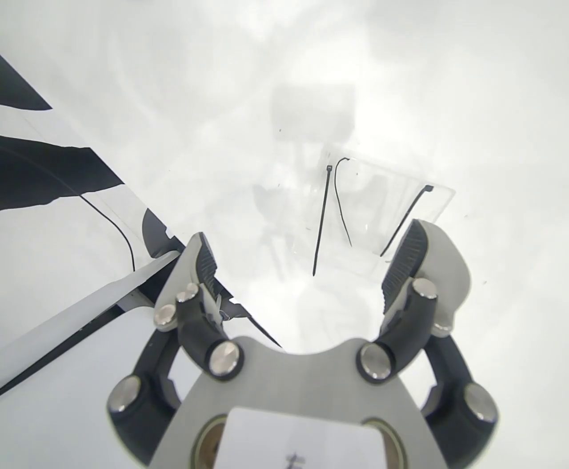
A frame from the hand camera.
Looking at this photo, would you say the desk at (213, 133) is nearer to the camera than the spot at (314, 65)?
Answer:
no
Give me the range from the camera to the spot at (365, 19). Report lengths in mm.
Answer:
134 millimeters or so.
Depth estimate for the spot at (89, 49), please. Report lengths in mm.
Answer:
I'd say 176 millimeters.
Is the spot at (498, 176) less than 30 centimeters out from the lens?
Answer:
yes
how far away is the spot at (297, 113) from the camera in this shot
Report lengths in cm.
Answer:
It's about 16.5 centimeters away.
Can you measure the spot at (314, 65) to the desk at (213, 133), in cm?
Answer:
The distance is about 10.6 centimeters.
